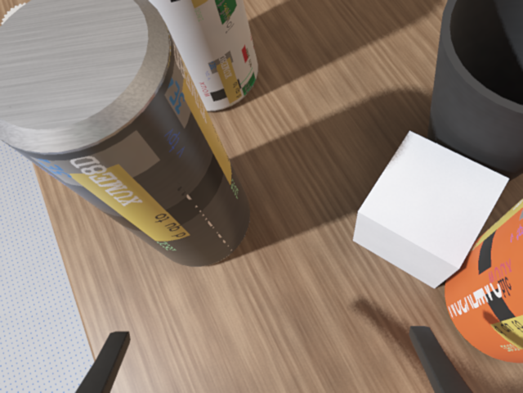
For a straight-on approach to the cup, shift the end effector 7.2 cm right and 5.5 cm up.
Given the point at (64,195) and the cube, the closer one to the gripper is the cube.
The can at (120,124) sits 7.0 cm from the gripper's fingertips.
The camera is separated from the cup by 16.0 cm.
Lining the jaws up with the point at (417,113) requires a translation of 8.2 cm right and 3.5 cm up.
